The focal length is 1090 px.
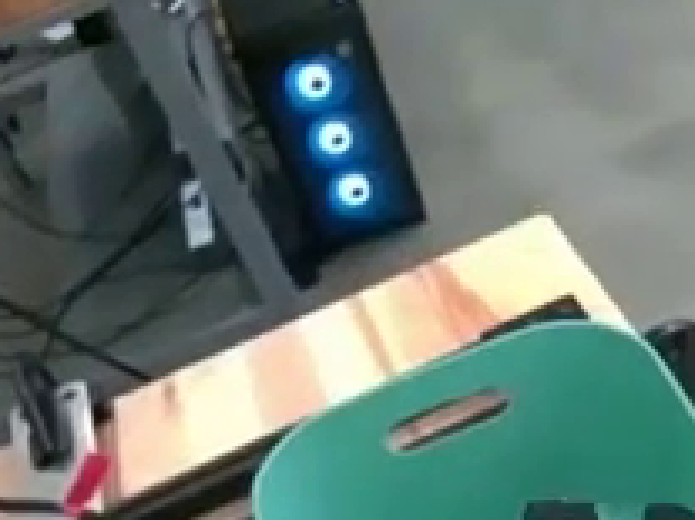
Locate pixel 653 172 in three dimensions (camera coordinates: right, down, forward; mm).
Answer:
(611, -175, 2133)

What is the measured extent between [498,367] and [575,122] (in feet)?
6.355

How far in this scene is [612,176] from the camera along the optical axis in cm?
216.5

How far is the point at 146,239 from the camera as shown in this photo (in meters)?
2.065

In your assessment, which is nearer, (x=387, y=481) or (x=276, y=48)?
(x=387, y=481)

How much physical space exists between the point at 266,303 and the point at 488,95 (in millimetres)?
976

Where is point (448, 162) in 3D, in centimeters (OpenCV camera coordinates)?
(22.8, -20.8, 239.5)

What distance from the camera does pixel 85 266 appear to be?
2.097m

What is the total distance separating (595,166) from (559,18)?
64.8cm

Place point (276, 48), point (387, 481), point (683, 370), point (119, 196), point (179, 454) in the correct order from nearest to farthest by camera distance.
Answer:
point (387, 481)
point (683, 370)
point (179, 454)
point (276, 48)
point (119, 196)

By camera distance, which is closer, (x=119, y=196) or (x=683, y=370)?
(x=683, y=370)

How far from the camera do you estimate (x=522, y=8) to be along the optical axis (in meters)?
2.826

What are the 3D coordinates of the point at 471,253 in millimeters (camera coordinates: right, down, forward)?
(87, -4, 743)

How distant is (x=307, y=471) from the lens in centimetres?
49.0

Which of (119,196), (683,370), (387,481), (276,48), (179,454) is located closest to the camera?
(387,481)

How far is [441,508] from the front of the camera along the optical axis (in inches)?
20.89

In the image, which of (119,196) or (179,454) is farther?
(119,196)

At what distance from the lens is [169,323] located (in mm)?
1869

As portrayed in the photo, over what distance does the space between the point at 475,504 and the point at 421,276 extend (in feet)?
0.772

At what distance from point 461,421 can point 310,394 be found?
0.159 meters

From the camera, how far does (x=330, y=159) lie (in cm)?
211.9

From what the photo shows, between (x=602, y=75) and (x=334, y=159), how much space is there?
2.379 feet

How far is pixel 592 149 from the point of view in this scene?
2260 mm
